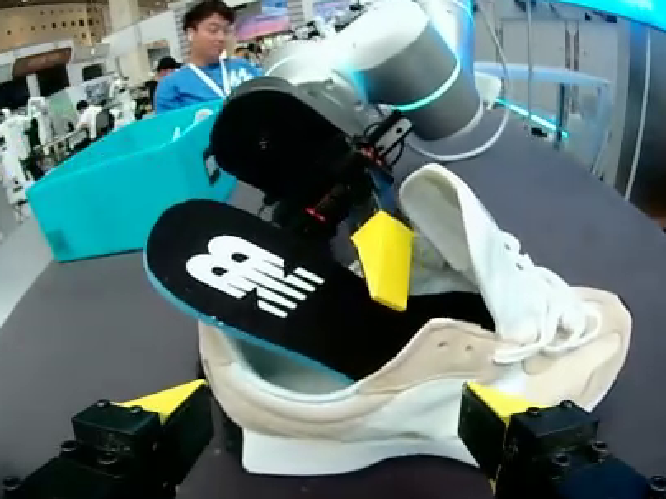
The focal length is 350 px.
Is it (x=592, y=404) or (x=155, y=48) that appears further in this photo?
(x=155, y=48)

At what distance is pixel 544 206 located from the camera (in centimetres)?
41.1

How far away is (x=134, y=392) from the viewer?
247 mm

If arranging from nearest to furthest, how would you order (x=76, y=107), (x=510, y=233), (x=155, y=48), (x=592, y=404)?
(x=592, y=404) → (x=510, y=233) → (x=76, y=107) → (x=155, y=48)

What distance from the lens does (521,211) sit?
0.407 metres

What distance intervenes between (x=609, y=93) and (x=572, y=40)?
1.390 m

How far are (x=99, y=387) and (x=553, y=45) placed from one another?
14.443ft

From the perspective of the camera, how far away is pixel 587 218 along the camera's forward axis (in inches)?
14.78

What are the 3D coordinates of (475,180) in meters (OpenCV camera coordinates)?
(0.219, -0.107, 0.498)

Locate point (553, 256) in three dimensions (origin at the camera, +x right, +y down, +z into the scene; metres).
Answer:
(0.239, 0.006, 0.326)

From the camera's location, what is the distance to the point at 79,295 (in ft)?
1.229

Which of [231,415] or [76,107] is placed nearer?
[231,415]

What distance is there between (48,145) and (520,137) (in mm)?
6034

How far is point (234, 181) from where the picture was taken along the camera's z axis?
0.592 meters

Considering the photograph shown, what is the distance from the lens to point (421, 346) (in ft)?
0.431

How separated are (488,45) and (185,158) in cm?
527.2

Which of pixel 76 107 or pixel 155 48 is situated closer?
pixel 76 107

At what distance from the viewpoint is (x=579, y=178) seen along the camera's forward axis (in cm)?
47.2

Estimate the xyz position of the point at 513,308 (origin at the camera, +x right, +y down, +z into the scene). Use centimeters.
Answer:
(7.9, 2.6, 13.7)

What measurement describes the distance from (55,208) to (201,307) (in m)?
0.492

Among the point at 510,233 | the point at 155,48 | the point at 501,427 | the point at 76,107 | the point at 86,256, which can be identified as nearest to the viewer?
the point at 501,427

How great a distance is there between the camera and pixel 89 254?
452mm

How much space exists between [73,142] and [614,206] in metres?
5.989
